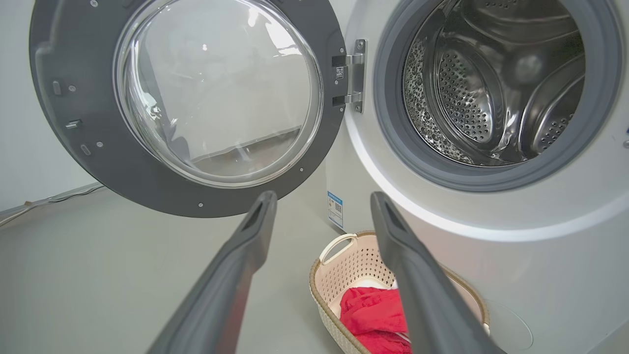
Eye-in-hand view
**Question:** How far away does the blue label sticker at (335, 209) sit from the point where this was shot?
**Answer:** Roughly 25.1 inches.

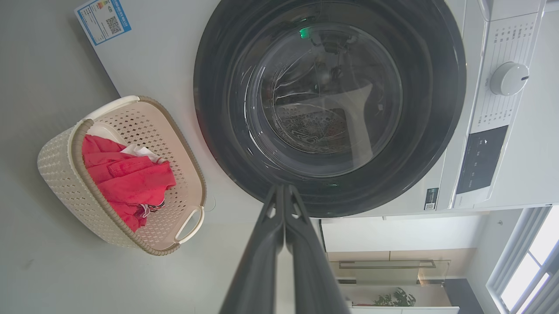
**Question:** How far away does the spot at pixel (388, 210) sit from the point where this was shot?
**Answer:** Roughly 16.3 inches.

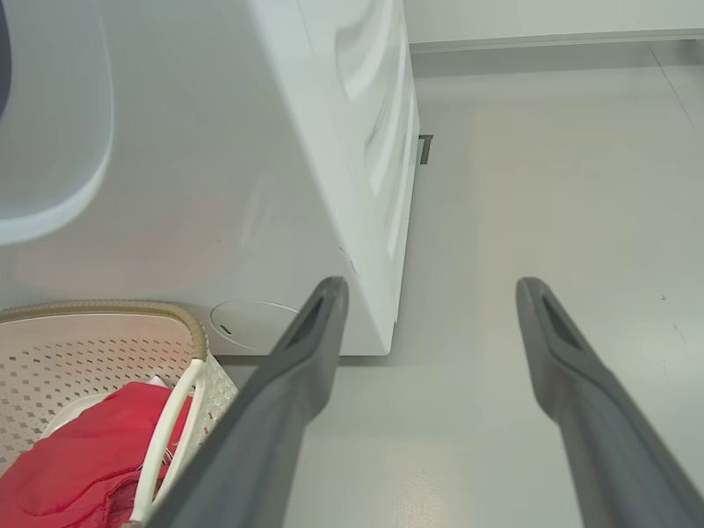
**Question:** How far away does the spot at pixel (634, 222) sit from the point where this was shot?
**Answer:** Roughly 18.6 inches.

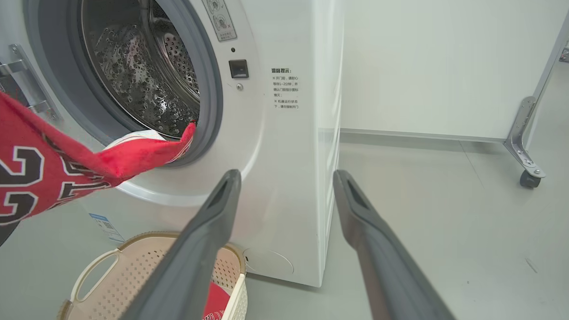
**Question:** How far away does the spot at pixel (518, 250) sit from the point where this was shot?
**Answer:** Roughly 19.8 inches.

